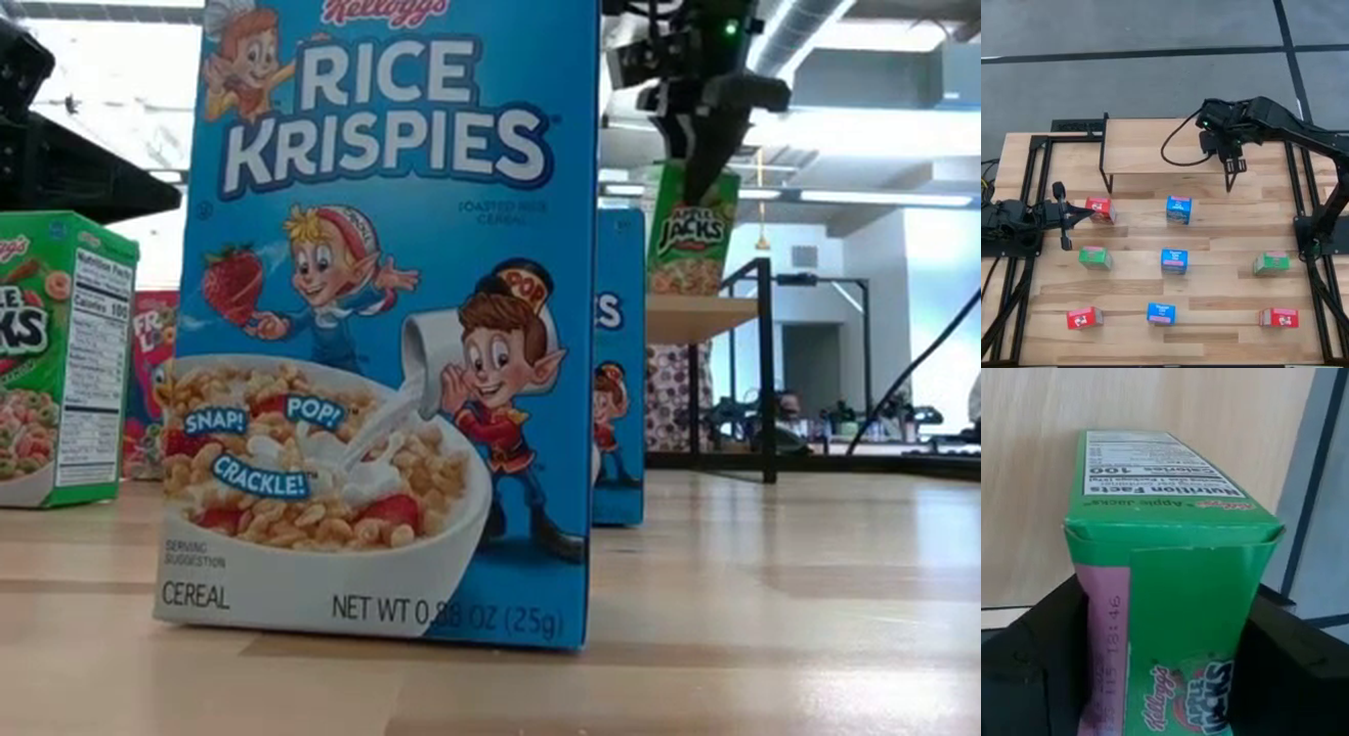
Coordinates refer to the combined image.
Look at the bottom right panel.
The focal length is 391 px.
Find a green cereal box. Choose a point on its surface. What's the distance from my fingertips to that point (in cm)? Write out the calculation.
Where the fingertips would meet: pixel (1149, 588), depth ≈ 10.9 cm
Green cereal box: pixel (1169, 548), depth ≈ 6.8 cm
Forward = object depth - fingertip depth = 6.8 - 10.9 = -4.1 cm
Right of the fingertips ≈ 0.0 cm
Down from the fingertips ≈ -1.4 cm
Straight-line distance = √(forward² + right² + down²) = √((-4.1)² + 0.0² + (-1.4)²) = 4.3 cm
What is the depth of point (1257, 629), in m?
0.072
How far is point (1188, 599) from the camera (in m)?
0.071
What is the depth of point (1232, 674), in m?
0.080
